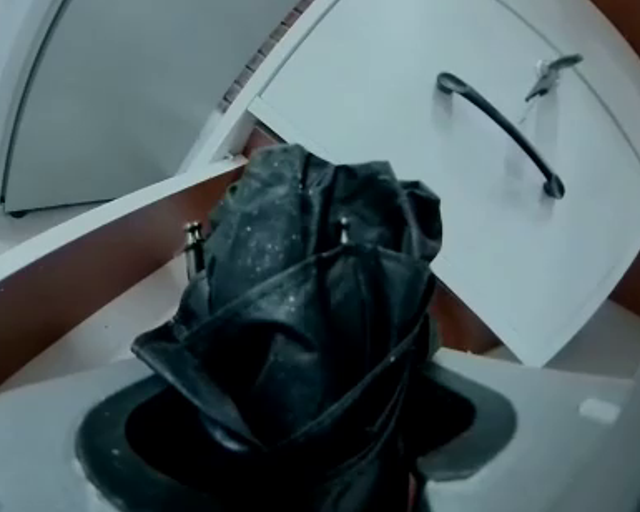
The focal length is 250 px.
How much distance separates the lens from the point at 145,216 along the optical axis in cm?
13.1

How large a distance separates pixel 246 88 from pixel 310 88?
4.9cm

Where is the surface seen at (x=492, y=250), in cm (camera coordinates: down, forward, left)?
(-0.1, 15.8, -12.1)

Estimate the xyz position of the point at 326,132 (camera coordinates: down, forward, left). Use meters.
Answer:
(-0.084, 0.157, -0.005)

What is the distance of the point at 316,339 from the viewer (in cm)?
7.5

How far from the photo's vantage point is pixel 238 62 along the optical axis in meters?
0.519

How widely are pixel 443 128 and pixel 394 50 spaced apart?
63mm

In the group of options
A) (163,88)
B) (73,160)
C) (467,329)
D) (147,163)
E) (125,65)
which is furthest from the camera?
(147,163)

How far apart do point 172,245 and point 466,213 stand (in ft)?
0.745

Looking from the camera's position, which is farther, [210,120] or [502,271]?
[210,120]

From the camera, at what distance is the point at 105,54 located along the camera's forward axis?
0.244m

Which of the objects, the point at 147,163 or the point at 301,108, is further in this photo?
the point at 147,163

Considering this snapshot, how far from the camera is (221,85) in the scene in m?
0.547

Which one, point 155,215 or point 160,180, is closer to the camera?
point 155,215

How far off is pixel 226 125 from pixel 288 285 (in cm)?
15.2

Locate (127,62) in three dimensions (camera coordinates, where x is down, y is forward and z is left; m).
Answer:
(-0.333, 0.289, 0.343)

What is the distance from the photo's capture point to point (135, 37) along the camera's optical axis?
0.858ft

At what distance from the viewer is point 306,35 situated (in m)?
0.139

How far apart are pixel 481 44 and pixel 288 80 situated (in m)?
0.140

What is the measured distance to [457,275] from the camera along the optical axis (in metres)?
0.168

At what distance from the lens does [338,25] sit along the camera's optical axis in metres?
0.132

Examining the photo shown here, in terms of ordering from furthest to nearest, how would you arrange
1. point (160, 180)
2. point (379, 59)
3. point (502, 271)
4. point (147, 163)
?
point (160, 180) → point (147, 163) → point (502, 271) → point (379, 59)

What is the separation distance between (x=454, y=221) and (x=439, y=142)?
5.4 cm
